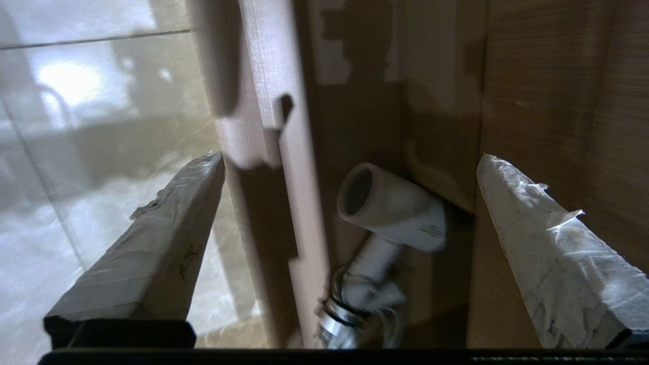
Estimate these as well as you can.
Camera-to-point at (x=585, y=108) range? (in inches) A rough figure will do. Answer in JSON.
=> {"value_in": 5}
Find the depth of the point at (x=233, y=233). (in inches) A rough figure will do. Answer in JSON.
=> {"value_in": 21}
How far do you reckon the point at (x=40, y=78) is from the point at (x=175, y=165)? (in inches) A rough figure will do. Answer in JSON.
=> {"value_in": 7}
